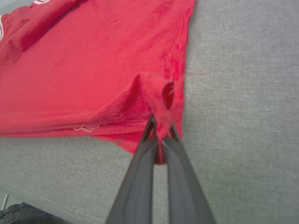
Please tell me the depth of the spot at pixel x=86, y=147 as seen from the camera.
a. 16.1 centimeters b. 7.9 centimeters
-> a
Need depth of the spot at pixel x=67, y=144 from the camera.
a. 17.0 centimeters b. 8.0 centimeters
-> a
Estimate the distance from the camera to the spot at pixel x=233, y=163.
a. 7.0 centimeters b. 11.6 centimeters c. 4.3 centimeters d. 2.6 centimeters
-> b
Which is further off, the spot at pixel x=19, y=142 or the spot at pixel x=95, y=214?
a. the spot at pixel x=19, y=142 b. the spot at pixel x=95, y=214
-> a
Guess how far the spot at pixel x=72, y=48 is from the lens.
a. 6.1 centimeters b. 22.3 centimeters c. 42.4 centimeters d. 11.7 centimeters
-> b
